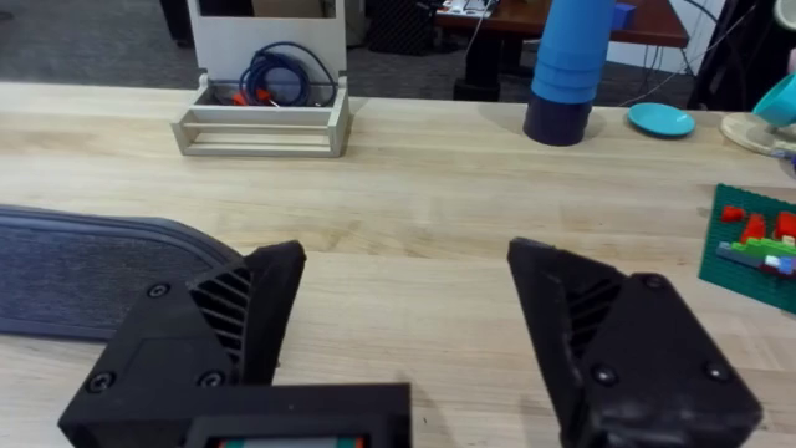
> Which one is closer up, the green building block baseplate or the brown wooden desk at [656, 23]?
The green building block baseplate.
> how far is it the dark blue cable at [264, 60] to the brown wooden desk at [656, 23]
Around 1.134 m.
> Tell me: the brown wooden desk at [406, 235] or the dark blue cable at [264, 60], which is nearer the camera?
The brown wooden desk.
